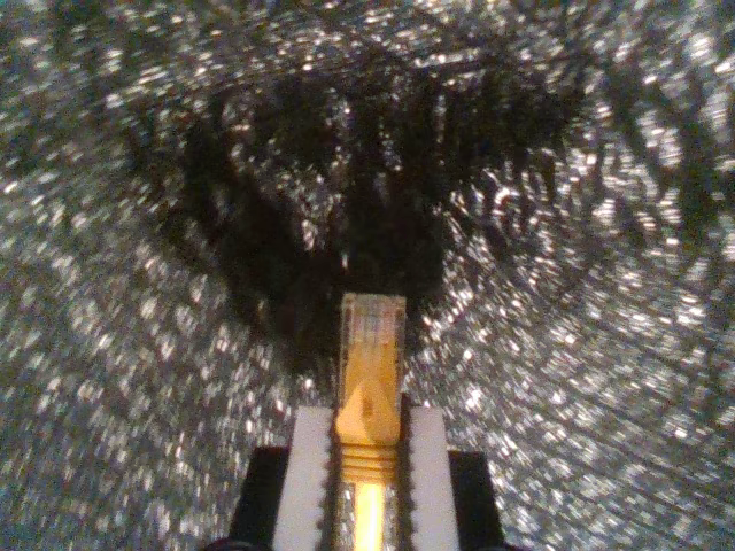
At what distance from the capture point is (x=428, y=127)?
0.134 m

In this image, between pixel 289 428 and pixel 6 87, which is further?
pixel 289 428

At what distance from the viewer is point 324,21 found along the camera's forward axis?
0.122 m

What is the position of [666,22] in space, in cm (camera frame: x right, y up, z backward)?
(5.3, 4.6, -12.8)

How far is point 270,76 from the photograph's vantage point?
0.410ft

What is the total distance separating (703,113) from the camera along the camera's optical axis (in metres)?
0.138

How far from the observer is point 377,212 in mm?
140

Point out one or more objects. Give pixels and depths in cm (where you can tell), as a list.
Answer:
- black mat (574, 346): 16.1 cm
- yellow network cable (368, 402)

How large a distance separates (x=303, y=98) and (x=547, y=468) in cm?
11.1

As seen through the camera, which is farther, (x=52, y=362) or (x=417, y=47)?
(x=52, y=362)

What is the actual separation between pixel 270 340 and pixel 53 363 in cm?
4.5

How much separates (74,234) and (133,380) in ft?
0.115

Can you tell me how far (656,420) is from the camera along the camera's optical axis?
175 mm

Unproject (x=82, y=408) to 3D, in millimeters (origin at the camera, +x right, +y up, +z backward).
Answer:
(-64, -29, -152)

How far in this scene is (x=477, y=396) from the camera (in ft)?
0.541

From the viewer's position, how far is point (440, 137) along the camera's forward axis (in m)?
0.135

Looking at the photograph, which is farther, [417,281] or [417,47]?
[417,281]
